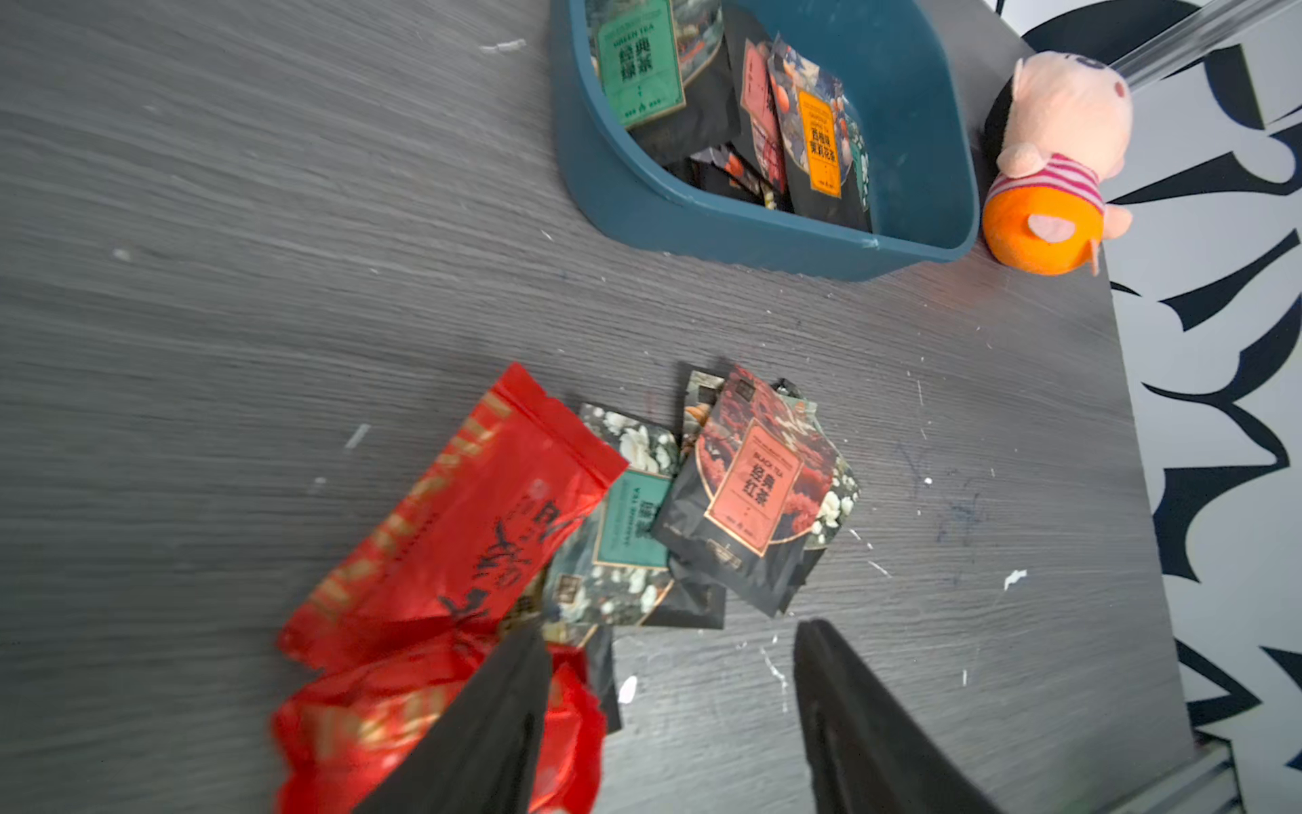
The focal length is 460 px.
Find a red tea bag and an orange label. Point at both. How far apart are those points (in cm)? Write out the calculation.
Red tea bag: pixel (445, 564), depth ≈ 14.7 cm
Orange label: pixel (743, 510), depth ≈ 21.1 cm
Difference across the image ≈ 10.8 cm
Depth difference = 21.1 - 14.7 = 6.4 cm
Total distance = √(difference across the image² + depth difference²) = √(10.8² + 6.4²) = 12.6 cm
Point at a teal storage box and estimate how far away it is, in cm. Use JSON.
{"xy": [875, 41], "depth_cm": 28.4}
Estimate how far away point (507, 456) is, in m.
0.156
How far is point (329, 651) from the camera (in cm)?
13.6
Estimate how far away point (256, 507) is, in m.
0.141
